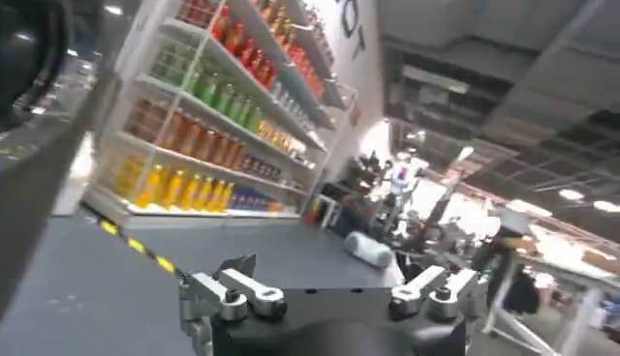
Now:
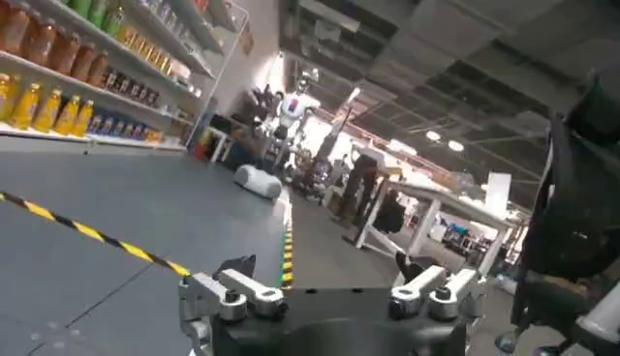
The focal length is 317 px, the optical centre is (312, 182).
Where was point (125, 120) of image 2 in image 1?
[254, 195]
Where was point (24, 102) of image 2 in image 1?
[189, 189]
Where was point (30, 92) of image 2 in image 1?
[193, 181]
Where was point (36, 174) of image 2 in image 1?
[192, 249]
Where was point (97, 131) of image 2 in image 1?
[233, 206]
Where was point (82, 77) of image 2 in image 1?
[227, 165]
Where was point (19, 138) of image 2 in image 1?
[182, 218]
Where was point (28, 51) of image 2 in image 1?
[195, 151]
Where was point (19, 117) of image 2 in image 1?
[184, 201]
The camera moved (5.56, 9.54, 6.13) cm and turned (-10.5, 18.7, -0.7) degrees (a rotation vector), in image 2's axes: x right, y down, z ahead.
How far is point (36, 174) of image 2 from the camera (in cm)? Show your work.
Same point in image 1: (192, 249)
Lens distortion: small
Corrected for the turn = (192, 249) rotated by (10.5, -18.7, 0.7) degrees = (56, 195)
Parallax in y = 195 − 174 = 21 px
Pixels from centre = 195 − 182 = 13 px
Depth = (focal length × move down − pixels from centre × move ahead) ÷ parallax = (317 × 9.54 − 13 × 6.13) ÷ 21 = (3024.18 − 79.69) ÷ 21 = 2944.49 ÷ 21 = 140.2 cm
